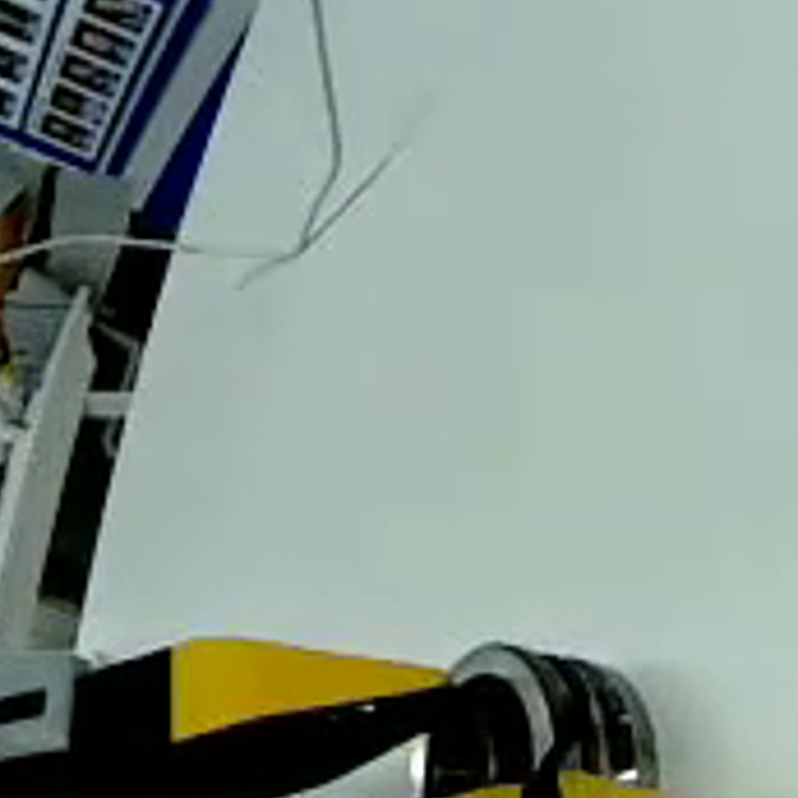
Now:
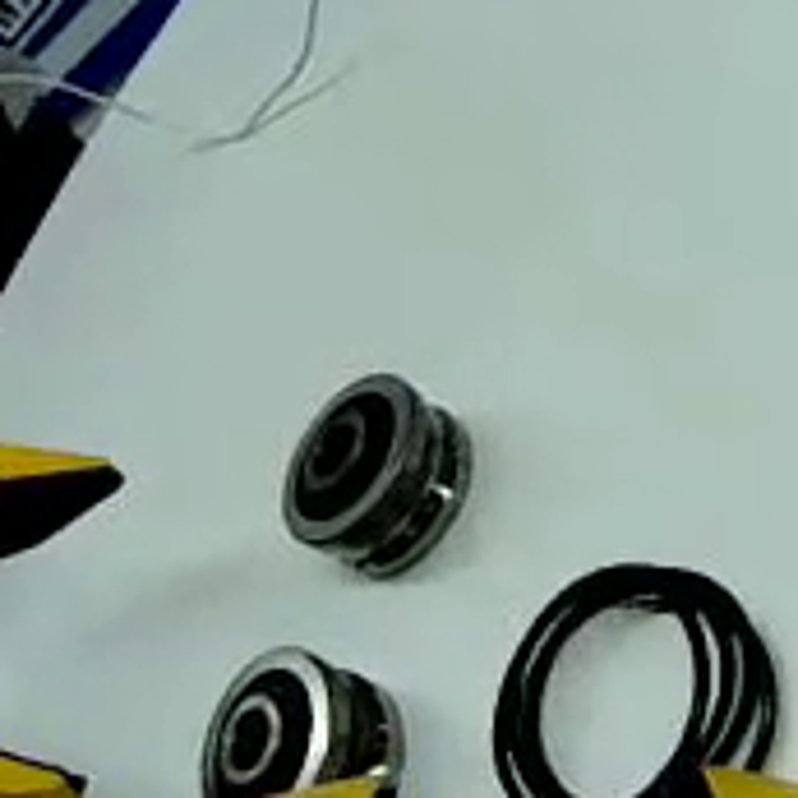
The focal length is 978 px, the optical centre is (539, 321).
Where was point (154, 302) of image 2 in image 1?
[246, 476]
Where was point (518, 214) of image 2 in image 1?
[632, 348]
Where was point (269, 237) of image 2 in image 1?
[345, 391]
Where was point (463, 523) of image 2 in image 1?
out of view
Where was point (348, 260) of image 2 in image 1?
[434, 425]
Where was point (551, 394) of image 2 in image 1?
[736, 651]
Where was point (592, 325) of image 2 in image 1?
[775, 534]
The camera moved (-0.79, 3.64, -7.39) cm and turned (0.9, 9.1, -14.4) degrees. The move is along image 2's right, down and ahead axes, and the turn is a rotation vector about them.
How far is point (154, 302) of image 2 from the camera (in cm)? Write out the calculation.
In image 1: (246, 476)
Lens distortion: too large to triangulate
Estimated depth ≈ 40.5 cm
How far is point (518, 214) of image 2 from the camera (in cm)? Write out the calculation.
In image 1: (632, 348)
Lens distortion: small
Corrected for the turn = (632, 348) rotated by (-0.9, -9.1, 14.4) degrees = (466, 366)
Shift in y = 366 − 214 = 152 px
Pixels from centre = 366 − 321 = 45 px
Depth = (focal length × move down − pixels from centre × move ahead) / shift = (978 × 3.64 − 45 × (-7.39)) / 152 = (3559.92 − (-332.55)) / 152 = 3892.47 / 152 = 25.6 cm
